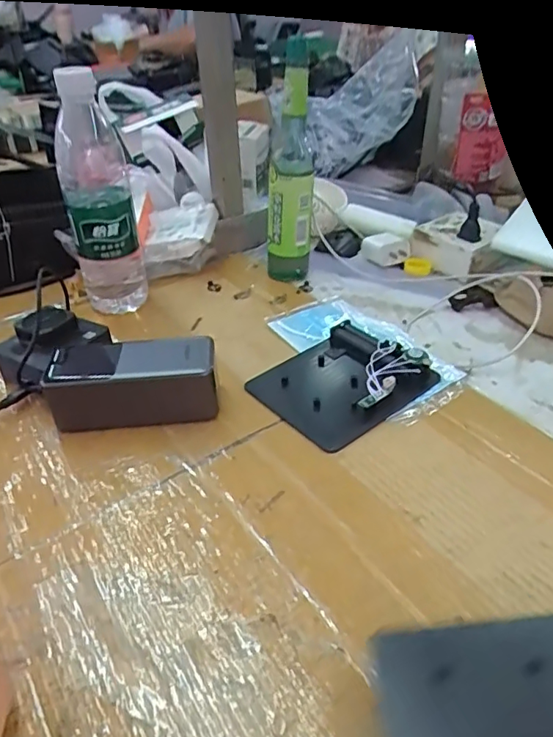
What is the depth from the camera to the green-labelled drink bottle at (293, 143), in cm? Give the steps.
Edges: (296, 35), (288, 282)
Physical span across the line of sight ≈ 26.0 cm
Span in pixels = √((296 − 288)² + (282 − 35)²) = 247 px
Focal length ≈ 540 px
Distance = focal length × physical span ÷ span in pixels = 540 × 26.0 ÷ 247 = 56.8 cm
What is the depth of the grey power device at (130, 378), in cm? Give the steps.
Edges: (42, 391), (215, 377)
Physical span across the line of sight ≈ 13.9 cm
Span in pixels = √((215 − 42)² + (391 − 377)²) = 174 px
Distance = focal length × physical span ÷ span in pixels = 540 × 13.9 ÷ 174 = 43.1 cm
